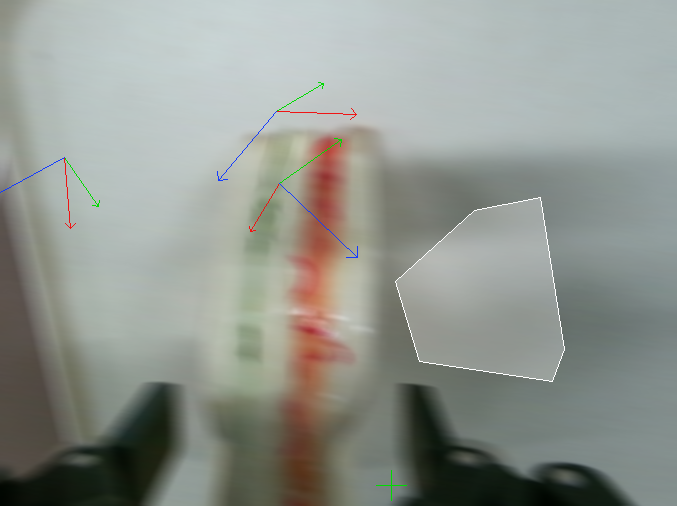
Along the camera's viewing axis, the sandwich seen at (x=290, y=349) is 12.8 cm out.
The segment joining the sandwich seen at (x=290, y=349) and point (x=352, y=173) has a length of 6.4 cm.
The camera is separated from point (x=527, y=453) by 22.8 cm.
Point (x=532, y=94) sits 18.5 cm from the camera.
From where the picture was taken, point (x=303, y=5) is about 18.0 cm away.
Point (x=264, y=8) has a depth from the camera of 18.2 cm.
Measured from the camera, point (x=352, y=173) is 16.5 cm away.
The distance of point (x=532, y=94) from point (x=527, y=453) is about 15.2 cm.
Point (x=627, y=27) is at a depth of 17.7 cm.
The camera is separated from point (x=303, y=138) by 18.7 cm.
